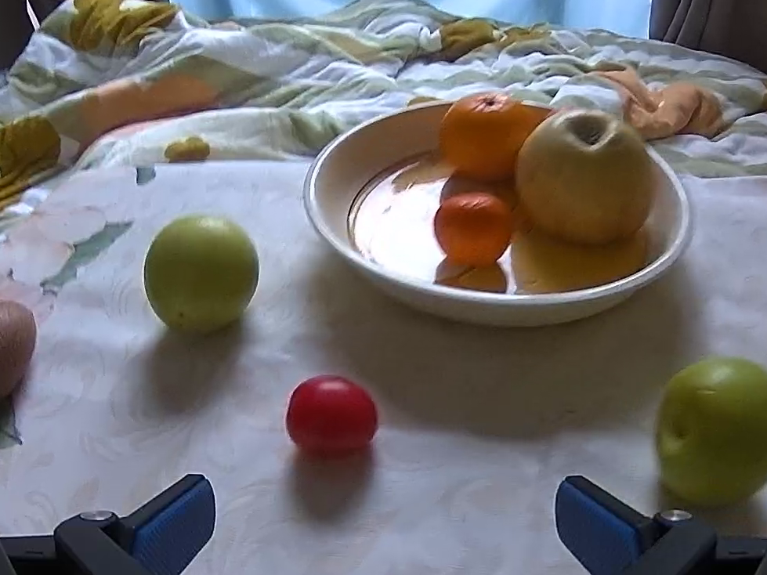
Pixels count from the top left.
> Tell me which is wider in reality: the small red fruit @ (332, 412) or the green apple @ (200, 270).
the green apple
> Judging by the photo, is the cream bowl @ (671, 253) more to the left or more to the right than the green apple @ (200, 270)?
right
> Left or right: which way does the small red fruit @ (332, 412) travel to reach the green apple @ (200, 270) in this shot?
left
